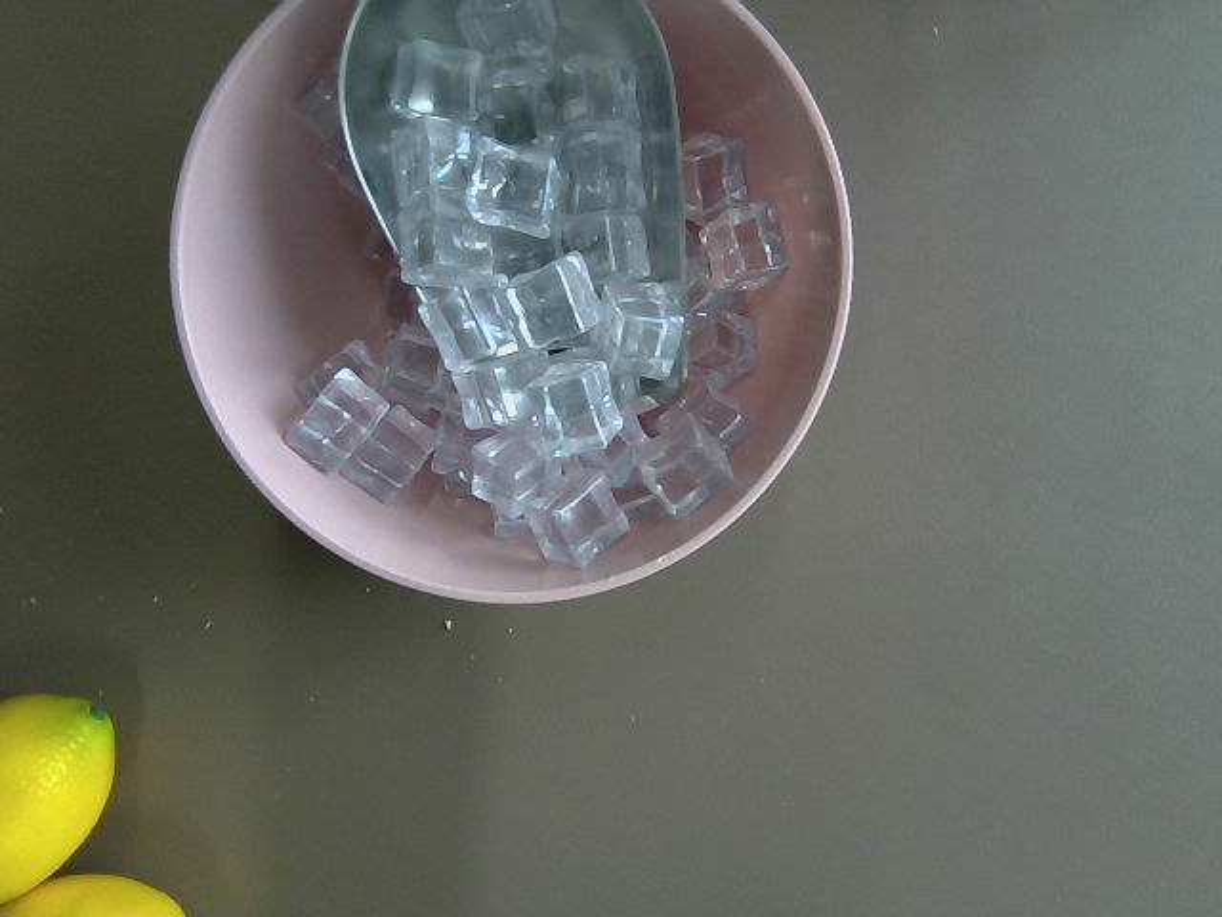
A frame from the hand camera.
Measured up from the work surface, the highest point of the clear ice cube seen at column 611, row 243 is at 89 millimetres.
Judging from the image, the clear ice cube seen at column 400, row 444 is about 29 millimetres long.
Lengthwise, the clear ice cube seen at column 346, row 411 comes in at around 31 millimetres.
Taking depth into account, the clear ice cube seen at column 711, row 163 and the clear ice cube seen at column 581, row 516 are 127 millimetres apart.
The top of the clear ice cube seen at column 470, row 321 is 90 millimetres above the work surface.
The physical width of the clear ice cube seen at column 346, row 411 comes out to 20 millimetres.
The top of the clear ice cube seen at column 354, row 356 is 56 millimetres above the work surface.
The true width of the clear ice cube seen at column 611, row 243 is 24 millimetres.
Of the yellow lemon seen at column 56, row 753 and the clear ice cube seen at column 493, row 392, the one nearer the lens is the clear ice cube.
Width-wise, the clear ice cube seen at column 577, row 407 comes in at 22 millimetres.
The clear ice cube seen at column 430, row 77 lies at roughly 264 millimetres from the camera.
